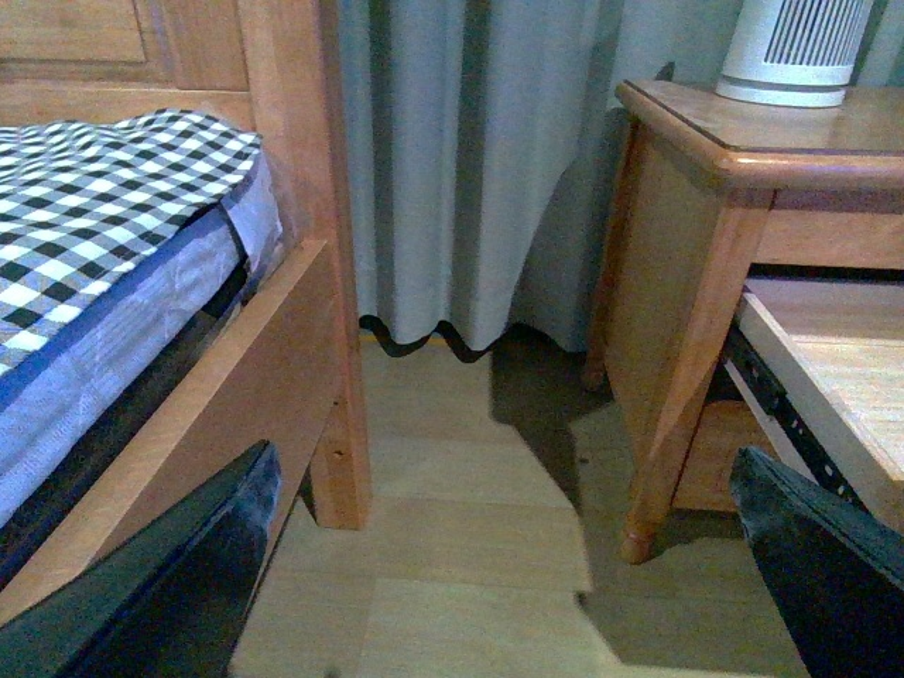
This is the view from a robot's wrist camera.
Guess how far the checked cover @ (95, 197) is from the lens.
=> The camera is 0.297 m from the checked cover.
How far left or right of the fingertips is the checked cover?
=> 0.198 m to the left to line up with the checked cover.
